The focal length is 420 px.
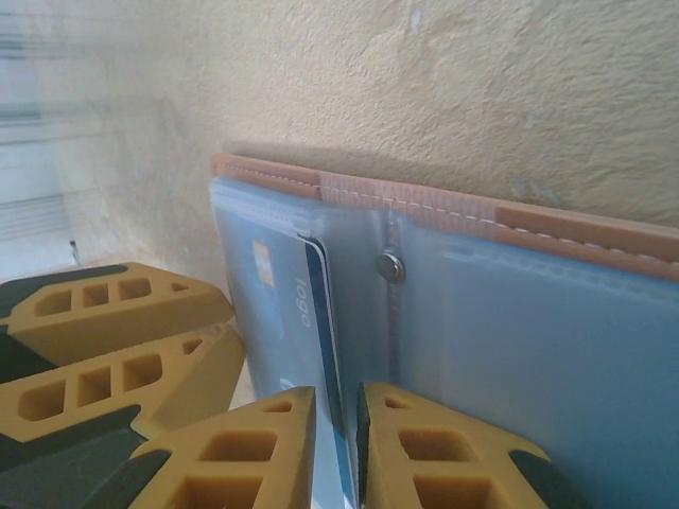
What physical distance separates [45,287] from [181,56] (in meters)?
0.091

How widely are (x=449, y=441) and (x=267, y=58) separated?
0.096 meters

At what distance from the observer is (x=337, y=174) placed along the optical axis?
0.095 metres

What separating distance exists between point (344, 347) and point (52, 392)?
3.14 inches

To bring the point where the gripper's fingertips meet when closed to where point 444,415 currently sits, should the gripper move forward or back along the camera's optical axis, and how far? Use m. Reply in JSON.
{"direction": "back", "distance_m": 0.019}

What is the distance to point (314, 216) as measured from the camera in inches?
3.27

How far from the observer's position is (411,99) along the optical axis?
7.5 cm

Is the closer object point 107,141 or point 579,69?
point 579,69

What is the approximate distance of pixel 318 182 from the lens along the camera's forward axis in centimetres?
10.0

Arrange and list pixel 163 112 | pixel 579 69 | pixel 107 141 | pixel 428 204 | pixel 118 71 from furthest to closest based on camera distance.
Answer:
pixel 107 141 > pixel 118 71 > pixel 163 112 > pixel 428 204 > pixel 579 69

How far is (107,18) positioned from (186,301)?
15.0 centimetres

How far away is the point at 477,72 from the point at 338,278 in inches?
1.74

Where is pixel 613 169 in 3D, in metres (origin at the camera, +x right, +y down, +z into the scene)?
(0.036, -0.011, 0.054)

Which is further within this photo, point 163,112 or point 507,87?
point 163,112

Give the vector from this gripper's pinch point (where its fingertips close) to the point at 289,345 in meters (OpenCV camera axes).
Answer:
(-0.013, -0.011, 0.010)

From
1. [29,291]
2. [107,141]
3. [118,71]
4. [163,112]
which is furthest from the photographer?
[107,141]

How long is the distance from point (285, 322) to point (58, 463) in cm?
6.0

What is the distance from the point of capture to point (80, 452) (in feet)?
0.313

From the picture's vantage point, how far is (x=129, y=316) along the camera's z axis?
0.438ft

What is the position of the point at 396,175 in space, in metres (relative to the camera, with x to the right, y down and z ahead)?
(0.012, -0.015, 0.083)

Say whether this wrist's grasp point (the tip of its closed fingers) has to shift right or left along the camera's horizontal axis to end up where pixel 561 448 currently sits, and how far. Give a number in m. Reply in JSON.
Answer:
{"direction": "right", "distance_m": 0.033}

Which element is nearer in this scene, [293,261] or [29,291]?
[293,261]

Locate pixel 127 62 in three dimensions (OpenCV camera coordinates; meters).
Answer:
(-0.096, -0.087, 0.190)

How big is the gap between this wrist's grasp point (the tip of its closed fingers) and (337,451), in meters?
0.014

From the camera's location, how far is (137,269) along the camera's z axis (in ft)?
0.488

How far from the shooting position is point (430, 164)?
0.076 m

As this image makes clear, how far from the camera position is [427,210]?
75 millimetres
